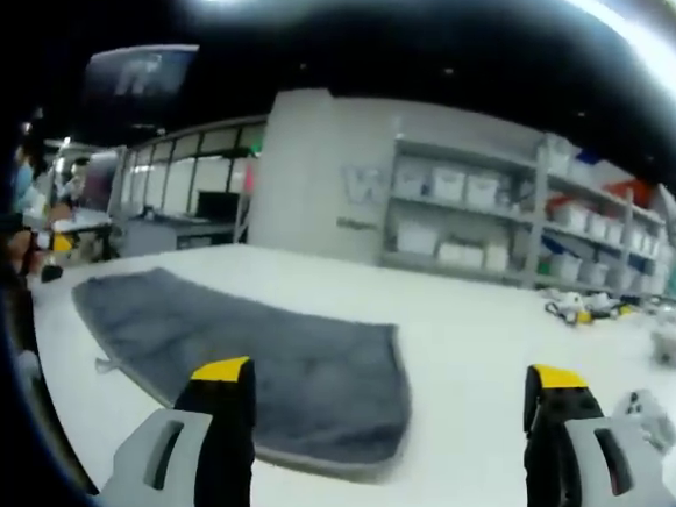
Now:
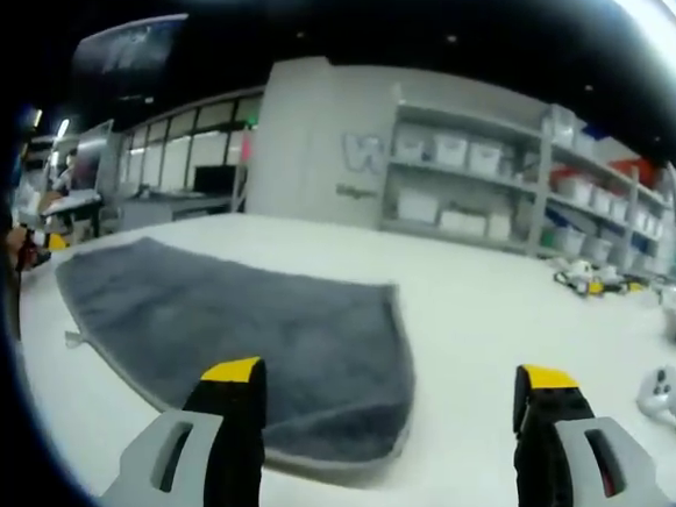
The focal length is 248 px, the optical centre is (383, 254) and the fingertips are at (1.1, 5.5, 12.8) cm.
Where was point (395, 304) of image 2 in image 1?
[395, 341]
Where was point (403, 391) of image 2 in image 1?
[403, 412]
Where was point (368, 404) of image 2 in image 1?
[375, 422]
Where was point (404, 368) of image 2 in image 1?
[404, 394]
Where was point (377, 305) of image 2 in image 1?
[379, 342]
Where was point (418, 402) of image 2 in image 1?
[417, 419]
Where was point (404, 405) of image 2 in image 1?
[404, 422]
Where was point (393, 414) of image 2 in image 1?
[395, 430]
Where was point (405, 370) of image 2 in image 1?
[405, 395]
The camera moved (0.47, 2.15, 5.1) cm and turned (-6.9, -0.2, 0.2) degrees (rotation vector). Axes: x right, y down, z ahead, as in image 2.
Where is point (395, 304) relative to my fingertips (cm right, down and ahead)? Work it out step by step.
Same point in image 1: (395, 341)
Lens distortion: small
With the camera's turn undone = (395, 341) rotated by (6.9, 0.2, -0.2) degrees = (396, 309)
Parallax in y = 309 - 304 = 5 px, too small to triangulate
Depth ≈ 33.8 cm
Right of the camera = (x - centre x) * depth / focal length = (395 - 383) * 33.8 / 248 = 1.6 cm
Down from the camera = (y - centre y) * depth / focal length = (304 - 254) * 33.8 / 248 = 6.8 cm
From the fingertips = (right, down, depth) - fingertips = (1.6, 6.8, 33.8) - (1.1, 5.5, 12.8) = (0.5, 1.3, 21.0) cm
Would the fingertips close on that exact spot? no
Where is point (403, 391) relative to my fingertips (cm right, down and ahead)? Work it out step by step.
Same point in image 1: (403, 412)
Lens distortion: too large to triangulate
Depth ≈ 18.2 cm
Right of the camera ≈ 1.6 cm
Down from the camera ≈ 11.3 cm
From the fingertips = (right, down, depth) - fingertips = (1.6, 11.3, 18.2) - (1.1, 5.5, 12.8) = (0.5, 5.8, 5.4) cm
Would the fingertips close on that exact spot? no
